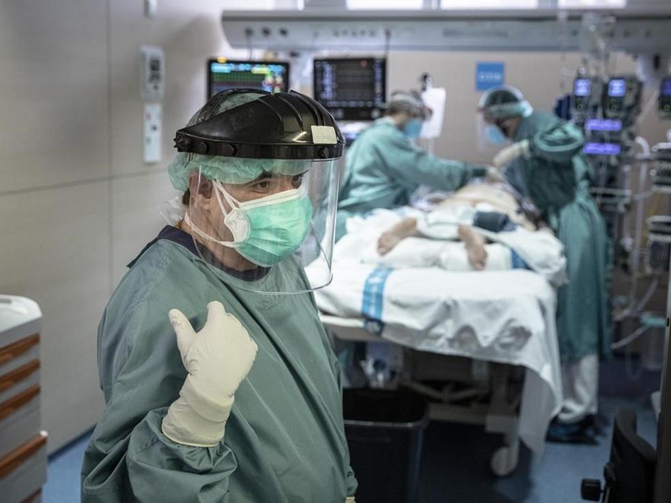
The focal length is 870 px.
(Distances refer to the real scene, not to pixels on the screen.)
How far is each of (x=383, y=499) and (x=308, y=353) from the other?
1.37m

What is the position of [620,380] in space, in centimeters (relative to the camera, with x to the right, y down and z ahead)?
(179, 81, 550)

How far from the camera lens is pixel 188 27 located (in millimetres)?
4944

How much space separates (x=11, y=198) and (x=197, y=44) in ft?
6.80

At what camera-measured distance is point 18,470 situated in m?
2.80

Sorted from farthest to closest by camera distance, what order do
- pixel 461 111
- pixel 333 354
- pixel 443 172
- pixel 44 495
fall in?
pixel 461 111 > pixel 443 172 > pixel 44 495 > pixel 333 354

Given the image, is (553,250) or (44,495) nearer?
(44,495)

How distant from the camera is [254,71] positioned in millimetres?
4897

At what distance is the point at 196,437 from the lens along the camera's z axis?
1.40 m

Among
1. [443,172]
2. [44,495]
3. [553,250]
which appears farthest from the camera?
[443,172]

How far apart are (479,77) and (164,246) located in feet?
16.3

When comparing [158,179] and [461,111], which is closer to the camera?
[158,179]

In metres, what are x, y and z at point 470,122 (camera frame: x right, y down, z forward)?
(0.98, -0.94, 6.32)

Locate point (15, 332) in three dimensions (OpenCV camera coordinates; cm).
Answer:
(-104, 26, 278)

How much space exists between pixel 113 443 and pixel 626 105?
3.96 metres

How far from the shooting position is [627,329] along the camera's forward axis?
5809 millimetres

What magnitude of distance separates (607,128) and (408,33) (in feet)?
4.04

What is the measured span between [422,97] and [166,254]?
3.50 m

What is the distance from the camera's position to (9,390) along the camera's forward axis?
278cm

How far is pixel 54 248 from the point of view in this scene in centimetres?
367

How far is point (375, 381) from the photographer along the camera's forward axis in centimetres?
444

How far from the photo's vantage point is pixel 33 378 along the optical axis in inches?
115
